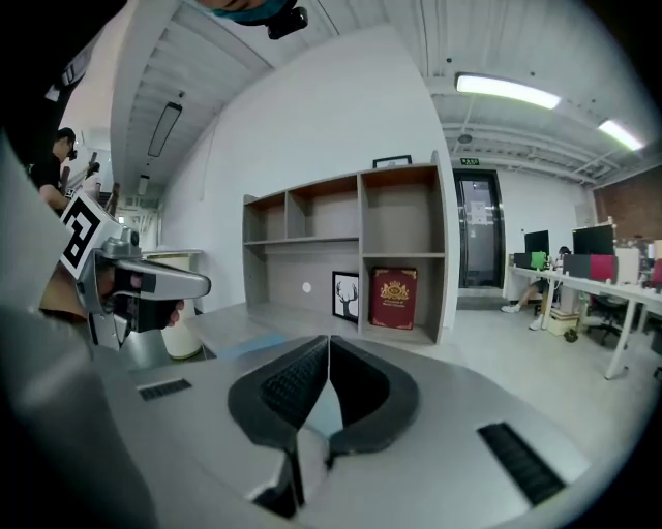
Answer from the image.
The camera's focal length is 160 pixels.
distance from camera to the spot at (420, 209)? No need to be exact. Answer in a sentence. The picture puts the spot at (420, 209) at a depth of 51 centimetres.
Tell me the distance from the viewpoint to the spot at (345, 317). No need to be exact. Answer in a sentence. Along the camera's viewing axis, the spot at (345, 317) is 63 centimetres out.
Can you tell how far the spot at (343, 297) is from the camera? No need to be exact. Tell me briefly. The depth of the spot at (343, 297) is 64 centimetres.
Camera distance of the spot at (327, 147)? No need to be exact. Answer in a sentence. The camera is separated from the spot at (327, 147) by 66 centimetres.
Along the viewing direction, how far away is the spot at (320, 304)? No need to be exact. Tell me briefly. The spot at (320, 304) is at a depth of 72 centimetres.
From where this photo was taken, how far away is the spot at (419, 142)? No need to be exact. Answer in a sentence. The distance between the camera and the spot at (419, 142) comes out to 48 centimetres.
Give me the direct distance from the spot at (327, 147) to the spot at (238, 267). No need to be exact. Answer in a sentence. From the spot at (327, 147) to the spot at (238, 267) it is 93 centimetres.
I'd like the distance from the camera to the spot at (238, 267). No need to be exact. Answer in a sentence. The spot at (238, 267) has a depth from the camera of 100 centimetres.
